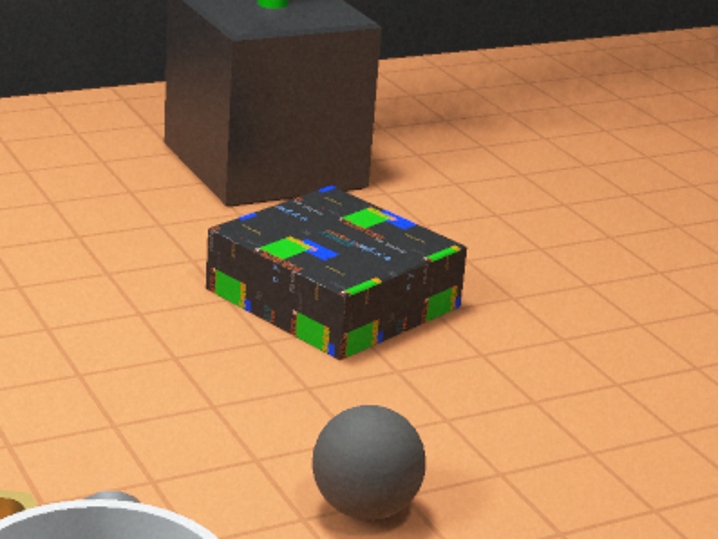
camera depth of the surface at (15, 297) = 28.5 in.
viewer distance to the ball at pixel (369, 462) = 22.5 in.
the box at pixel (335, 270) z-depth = 27.6 in.
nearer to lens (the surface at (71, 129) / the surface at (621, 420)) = The surface at (621, 420).
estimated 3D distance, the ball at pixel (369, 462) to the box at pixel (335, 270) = 5.7 in.
